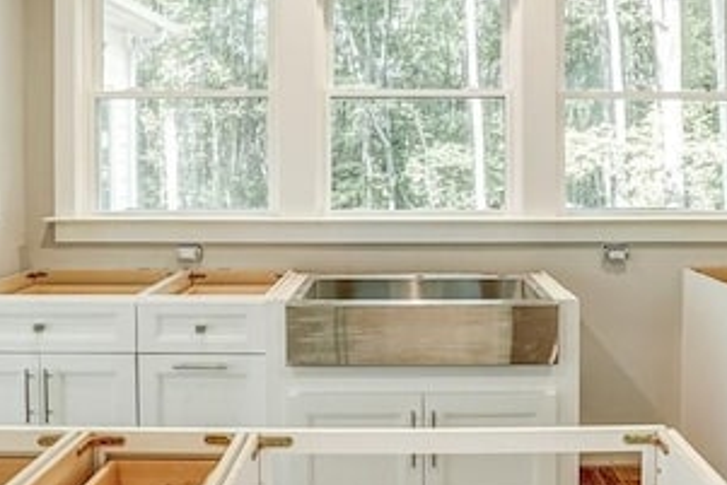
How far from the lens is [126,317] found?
272 centimetres

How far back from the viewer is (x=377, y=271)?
330 cm

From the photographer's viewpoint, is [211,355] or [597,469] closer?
[211,355]

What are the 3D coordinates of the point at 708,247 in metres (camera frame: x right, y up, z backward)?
(1.45, -0.02, -3.26)

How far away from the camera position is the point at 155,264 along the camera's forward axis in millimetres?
3345

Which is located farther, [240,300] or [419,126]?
[419,126]

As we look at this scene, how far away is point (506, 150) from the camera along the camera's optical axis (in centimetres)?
334

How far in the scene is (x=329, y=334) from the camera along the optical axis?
102 inches

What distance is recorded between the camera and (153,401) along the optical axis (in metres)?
2.73

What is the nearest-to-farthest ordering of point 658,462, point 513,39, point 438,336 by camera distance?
point 658,462, point 438,336, point 513,39

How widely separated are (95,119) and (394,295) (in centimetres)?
149

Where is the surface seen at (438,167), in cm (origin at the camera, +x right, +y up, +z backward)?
(33, 32, -338)

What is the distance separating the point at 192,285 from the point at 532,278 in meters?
1.36

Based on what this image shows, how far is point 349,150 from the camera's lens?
11.1 ft

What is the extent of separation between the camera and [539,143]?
3.26 metres

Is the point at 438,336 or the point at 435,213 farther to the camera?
the point at 435,213

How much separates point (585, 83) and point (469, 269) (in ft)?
3.10

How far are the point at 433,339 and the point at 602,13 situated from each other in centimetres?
170

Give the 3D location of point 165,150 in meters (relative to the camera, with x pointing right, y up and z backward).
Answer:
(-0.85, 0.40, -3.44)

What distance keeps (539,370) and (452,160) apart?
113cm

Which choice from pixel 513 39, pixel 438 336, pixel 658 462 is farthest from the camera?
pixel 513 39

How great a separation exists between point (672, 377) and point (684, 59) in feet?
4.47

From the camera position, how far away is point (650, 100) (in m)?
3.33
